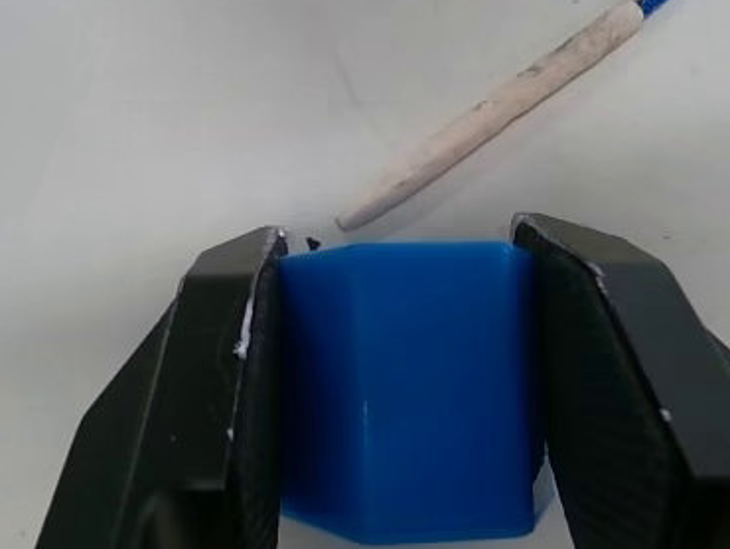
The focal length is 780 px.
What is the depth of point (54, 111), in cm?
10.9
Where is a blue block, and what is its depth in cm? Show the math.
Location: (409, 338)
Endpoints: (402, 243), (413, 539)
Apparent size = sqrt((413 - 402)**2 + (539 - 243)**2) = 296 px
Real size ~ 2.9 cm
Depth = focal length * real size / apparent size = 780 * 2.9 / 296 = 7.6 cm
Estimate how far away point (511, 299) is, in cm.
8.1
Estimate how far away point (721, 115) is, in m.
0.107
